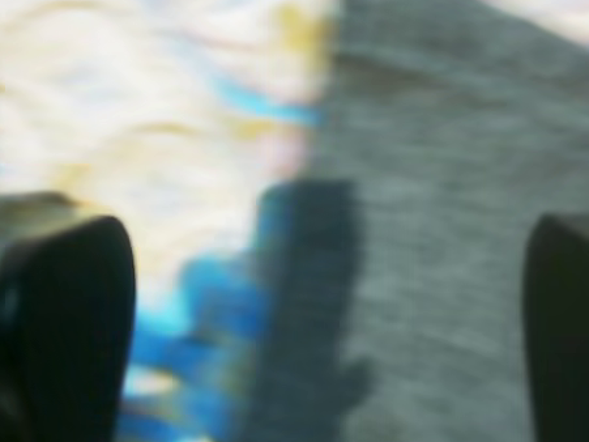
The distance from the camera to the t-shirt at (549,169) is 0.207 m.
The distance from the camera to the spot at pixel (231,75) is 0.169 m.
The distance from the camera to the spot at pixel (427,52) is 0.188 m.
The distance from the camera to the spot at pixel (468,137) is 0.196 m.
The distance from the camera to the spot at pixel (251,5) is 0.169 m.
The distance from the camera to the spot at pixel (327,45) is 0.176 m.
